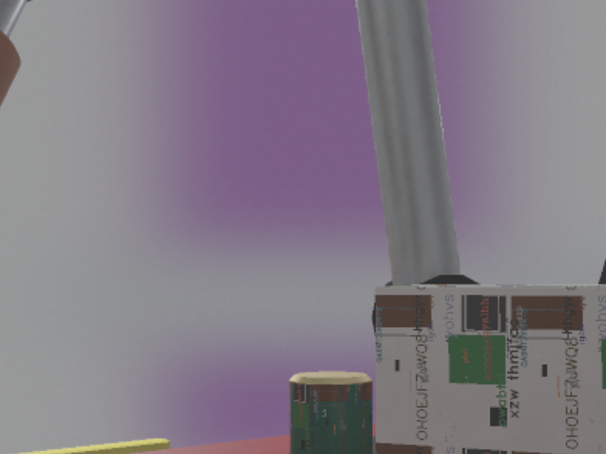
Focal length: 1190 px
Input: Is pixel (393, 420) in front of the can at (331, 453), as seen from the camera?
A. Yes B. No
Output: A
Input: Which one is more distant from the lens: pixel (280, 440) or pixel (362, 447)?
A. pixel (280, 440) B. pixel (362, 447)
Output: A
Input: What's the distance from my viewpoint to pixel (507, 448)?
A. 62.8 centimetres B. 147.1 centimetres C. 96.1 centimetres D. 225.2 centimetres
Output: A
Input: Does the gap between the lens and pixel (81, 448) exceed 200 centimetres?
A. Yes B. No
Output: A
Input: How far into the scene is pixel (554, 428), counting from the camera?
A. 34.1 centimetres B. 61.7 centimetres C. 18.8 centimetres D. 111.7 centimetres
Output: B
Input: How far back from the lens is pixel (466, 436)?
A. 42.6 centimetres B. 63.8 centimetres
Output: B
